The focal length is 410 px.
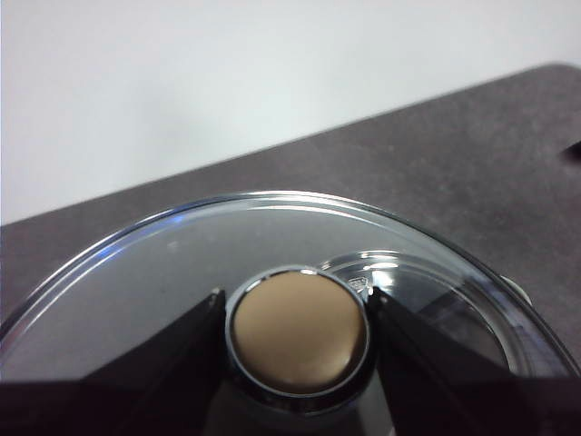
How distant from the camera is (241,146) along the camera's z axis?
0.844m

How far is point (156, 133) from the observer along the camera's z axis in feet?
2.478

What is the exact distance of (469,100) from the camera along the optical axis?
0.920 metres

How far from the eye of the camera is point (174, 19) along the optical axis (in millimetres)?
651

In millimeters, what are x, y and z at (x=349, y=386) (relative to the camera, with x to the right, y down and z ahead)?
(13, 40, 100)

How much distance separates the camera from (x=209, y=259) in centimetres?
19.6

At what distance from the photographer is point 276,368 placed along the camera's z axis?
0.101 meters

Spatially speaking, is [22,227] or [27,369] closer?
[27,369]

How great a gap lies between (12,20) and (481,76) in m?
0.918

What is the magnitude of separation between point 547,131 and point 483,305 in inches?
30.70

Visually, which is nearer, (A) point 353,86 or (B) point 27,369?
(B) point 27,369

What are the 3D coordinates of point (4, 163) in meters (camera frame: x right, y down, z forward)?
(-0.486, -0.093, 0.686)

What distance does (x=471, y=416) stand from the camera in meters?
0.067

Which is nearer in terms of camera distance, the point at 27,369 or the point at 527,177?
the point at 27,369

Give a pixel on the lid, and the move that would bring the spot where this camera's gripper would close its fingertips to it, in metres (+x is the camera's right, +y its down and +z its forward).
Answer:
[164,273], offset (-0.061, -0.001, 0.058)

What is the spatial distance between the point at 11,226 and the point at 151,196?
25.3 centimetres

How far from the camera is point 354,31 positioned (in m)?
0.782

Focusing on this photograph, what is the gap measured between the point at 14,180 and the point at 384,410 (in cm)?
77.3
